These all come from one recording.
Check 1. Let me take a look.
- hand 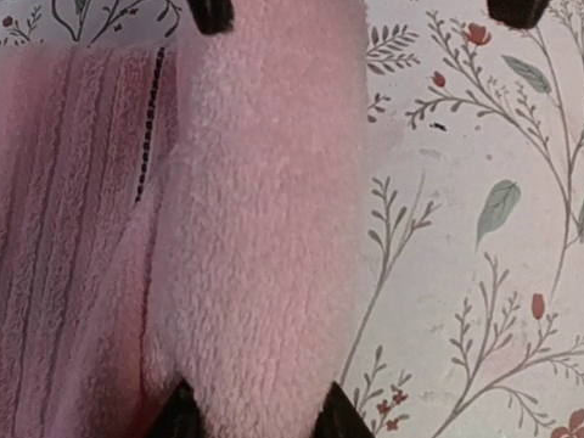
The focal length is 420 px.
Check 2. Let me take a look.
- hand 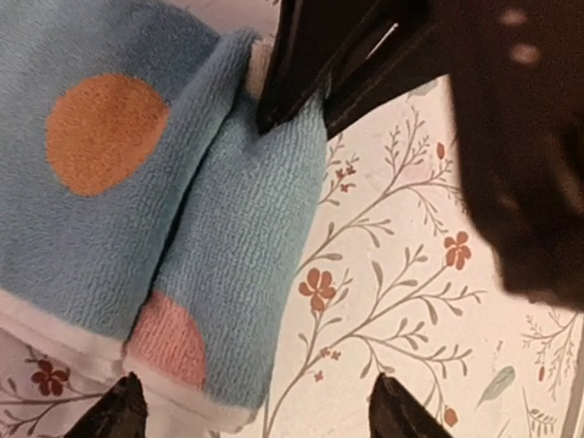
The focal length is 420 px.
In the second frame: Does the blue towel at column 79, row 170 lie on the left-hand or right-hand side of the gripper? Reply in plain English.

Left.

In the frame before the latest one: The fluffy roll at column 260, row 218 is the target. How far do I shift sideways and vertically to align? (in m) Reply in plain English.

Translate 0.000m to the right and 0.045m up.

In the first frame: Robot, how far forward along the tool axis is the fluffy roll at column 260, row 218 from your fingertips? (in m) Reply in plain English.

That'd be 0.012m.

